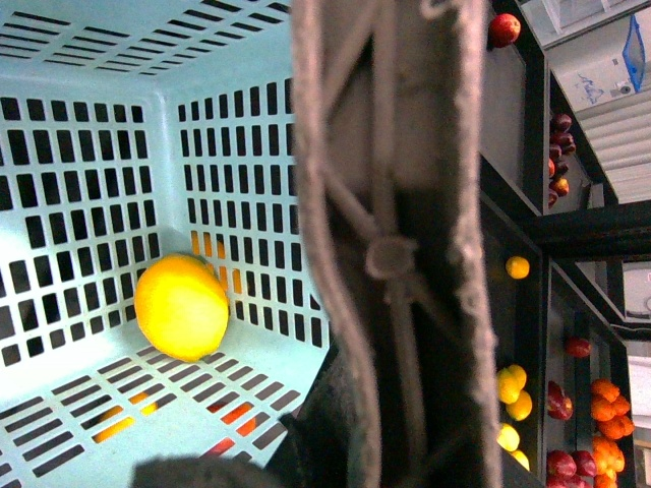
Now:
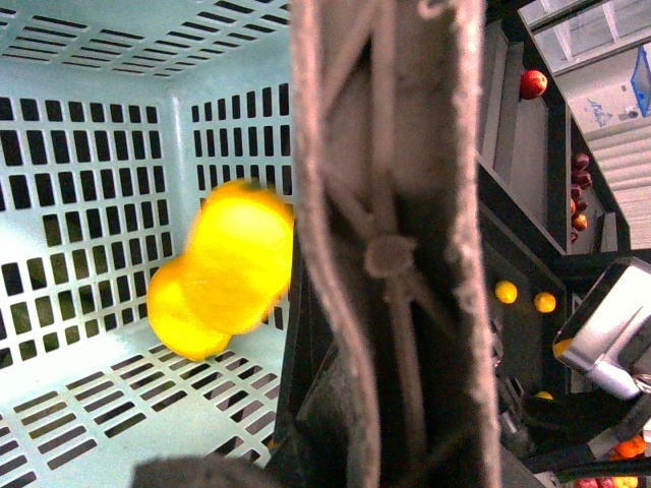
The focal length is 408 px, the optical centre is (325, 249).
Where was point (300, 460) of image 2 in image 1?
on the gripper
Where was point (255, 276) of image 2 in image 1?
moved
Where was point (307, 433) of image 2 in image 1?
on the gripper
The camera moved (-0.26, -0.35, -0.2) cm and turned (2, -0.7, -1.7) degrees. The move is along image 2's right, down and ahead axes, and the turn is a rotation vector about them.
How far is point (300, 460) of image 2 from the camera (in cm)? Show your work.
Same point in image 1: it moves with the camera, so can't triangulate
Estimated depth: about 5.6 cm
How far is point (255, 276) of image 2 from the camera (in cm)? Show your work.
Same point in image 1: it moved, so can't triangulate
Estimated depth: about 25.3 cm
